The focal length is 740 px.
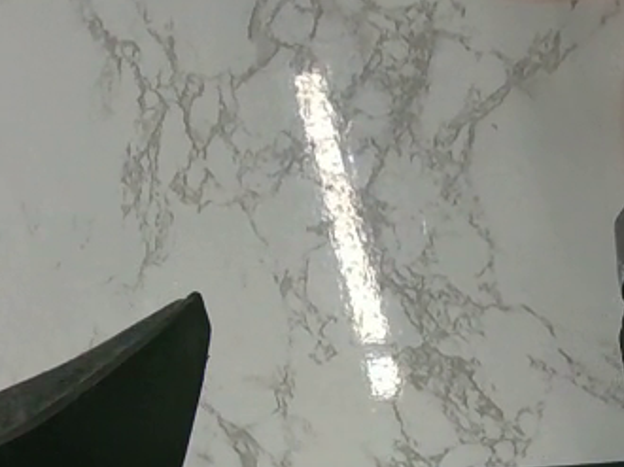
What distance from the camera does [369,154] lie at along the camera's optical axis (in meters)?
0.279

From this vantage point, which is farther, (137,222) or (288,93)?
(137,222)

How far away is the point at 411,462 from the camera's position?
309mm

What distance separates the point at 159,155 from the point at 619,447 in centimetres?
21.6

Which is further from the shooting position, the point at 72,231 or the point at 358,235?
the point at 72,231

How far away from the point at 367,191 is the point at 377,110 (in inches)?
1.24

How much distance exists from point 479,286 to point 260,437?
122 millimetres

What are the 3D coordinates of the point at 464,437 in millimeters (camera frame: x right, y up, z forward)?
(62, -83, 298)

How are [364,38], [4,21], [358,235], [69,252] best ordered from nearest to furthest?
[364,38]
[358,235]
[4,21]
[69,252]

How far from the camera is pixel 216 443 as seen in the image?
0.341m

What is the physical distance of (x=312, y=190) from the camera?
0.290 metres

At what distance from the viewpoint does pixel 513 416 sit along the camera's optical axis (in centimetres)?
28.8

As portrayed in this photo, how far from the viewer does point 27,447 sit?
89 mm

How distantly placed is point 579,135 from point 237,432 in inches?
7.66

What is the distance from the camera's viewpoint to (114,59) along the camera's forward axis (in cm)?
30.4

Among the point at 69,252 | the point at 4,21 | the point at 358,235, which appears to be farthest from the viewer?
the point at 69,252

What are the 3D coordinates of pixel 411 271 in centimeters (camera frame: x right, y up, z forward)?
(3.9, -1.5, 28.6)

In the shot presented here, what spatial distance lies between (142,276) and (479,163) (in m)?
0.153

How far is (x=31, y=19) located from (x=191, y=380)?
0.722 ft

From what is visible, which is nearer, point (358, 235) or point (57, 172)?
point (358, 235)

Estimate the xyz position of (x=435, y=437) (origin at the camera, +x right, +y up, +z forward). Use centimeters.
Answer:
(5.1, -8.4, 30.2)

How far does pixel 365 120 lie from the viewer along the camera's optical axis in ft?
0.903

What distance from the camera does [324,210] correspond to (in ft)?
0.955
